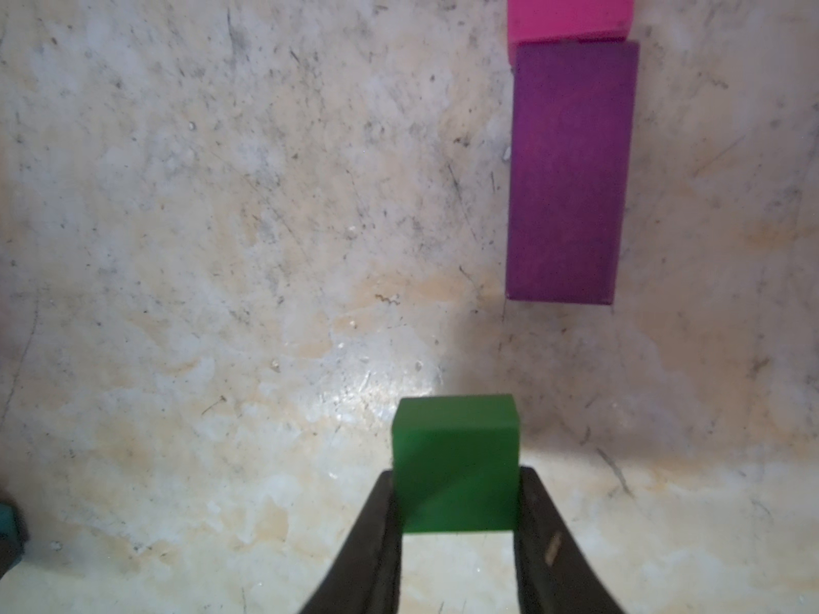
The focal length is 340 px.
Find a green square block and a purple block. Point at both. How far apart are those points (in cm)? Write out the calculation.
Green square block: at (454, 457), depth ~ 8.4 cm
Purple block: at (568, 171), depth ~ 8.9 cm
Difference across the image ~ 7.3 cm
Depth difference = 8.9 - 8.4 = 0.5 cm
Total distance = sqrt(difference across the image**2 + depth difference**2) = sqrt(7.3**2 + 0.5**2) = 7.3 cm
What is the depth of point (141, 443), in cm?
14.8
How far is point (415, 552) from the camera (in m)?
0.14
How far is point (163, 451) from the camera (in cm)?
14.7
